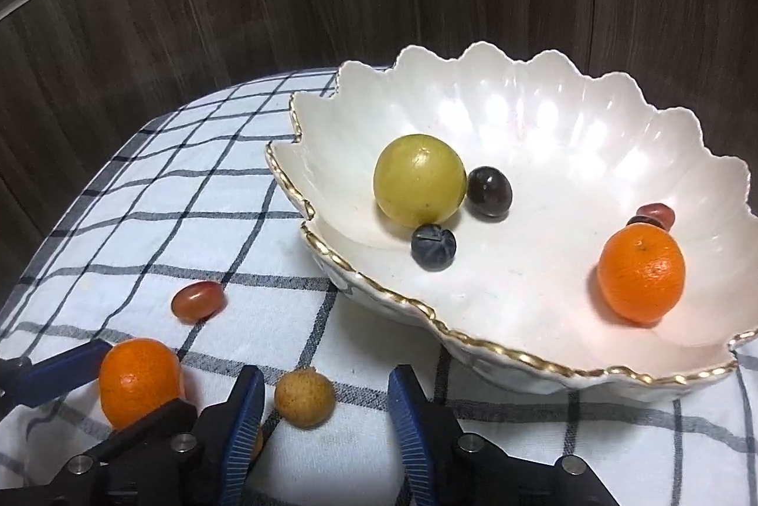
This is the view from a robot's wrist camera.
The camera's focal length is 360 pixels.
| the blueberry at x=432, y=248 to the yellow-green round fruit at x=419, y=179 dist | 32 millimeters |
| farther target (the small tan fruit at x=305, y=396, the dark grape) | The dark grape |
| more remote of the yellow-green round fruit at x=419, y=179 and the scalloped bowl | The yellow-green round fruit |
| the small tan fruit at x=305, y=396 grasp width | 24 millimeters |
